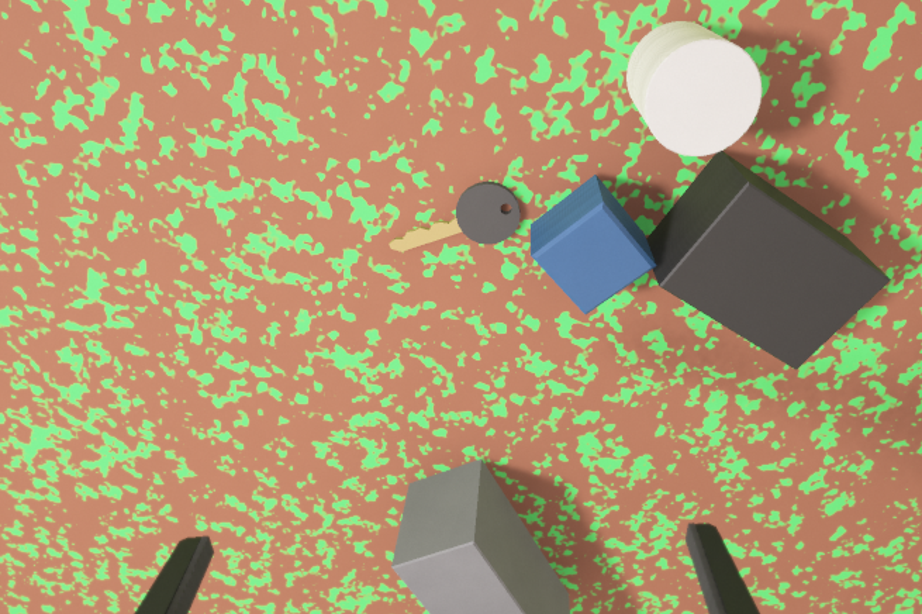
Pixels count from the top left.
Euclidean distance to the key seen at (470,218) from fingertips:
12 centimetres
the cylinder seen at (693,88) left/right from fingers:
right 6 centimetres
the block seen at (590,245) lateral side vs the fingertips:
right
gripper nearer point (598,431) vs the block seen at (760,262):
the block seen at (760,262)
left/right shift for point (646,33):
right 6 centimetres
